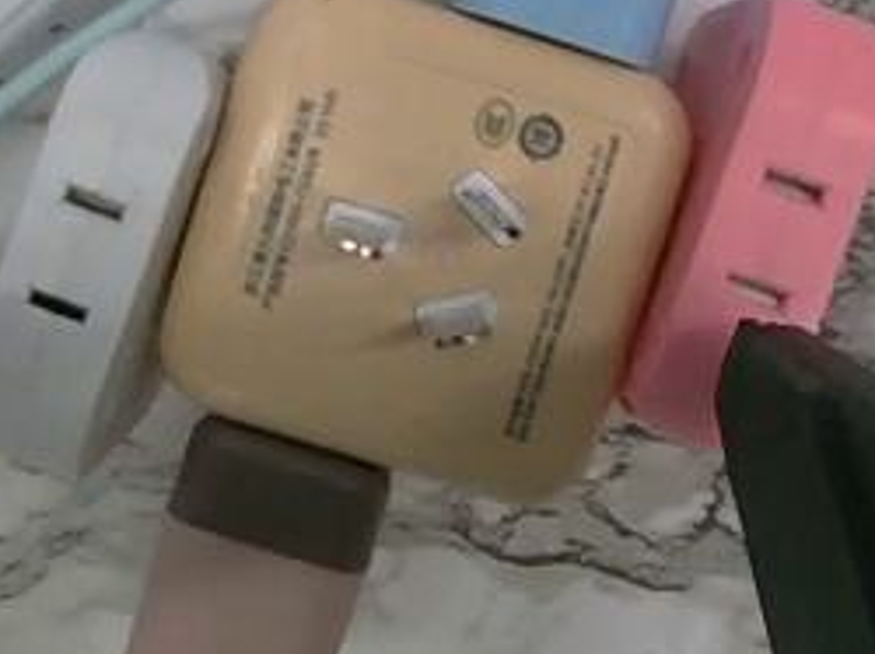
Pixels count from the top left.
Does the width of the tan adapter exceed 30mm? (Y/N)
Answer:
Y.
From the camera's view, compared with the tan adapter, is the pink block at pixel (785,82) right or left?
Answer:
Right.
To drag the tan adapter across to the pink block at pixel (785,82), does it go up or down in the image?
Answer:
Up.
